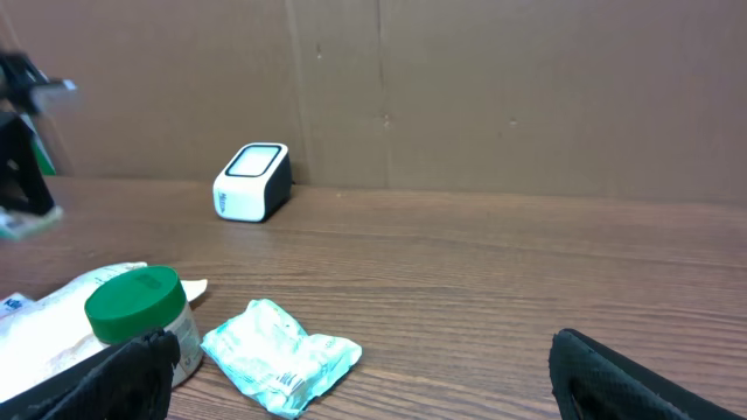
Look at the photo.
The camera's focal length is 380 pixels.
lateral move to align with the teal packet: Left by 2.8 in
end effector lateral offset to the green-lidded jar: Left by 6.8 in
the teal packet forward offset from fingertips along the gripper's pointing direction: 5.8 in
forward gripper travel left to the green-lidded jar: 5.9 in
